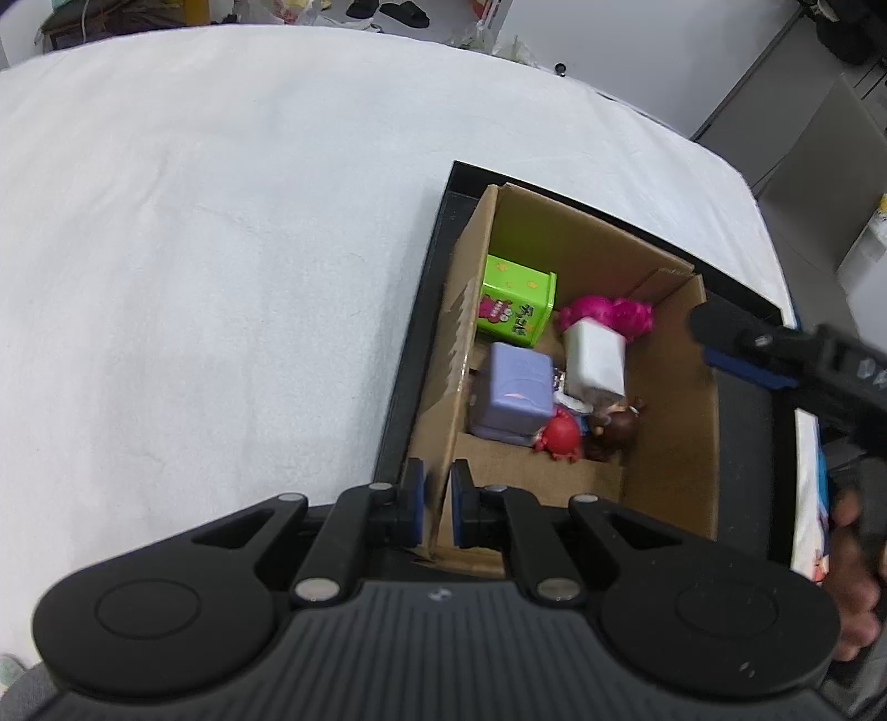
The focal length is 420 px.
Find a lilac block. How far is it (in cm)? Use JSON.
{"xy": [513, 401], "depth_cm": 22.7}
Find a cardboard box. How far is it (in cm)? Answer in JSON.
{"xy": [666, 476], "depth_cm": 22.5}
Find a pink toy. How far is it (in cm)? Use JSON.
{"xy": [626, 316], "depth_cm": 26.6}
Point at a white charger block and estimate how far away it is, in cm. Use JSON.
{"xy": [596, 349], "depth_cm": 25.2}
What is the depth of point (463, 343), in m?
0.18
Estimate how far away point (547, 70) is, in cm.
122.7
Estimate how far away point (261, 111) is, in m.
0.35
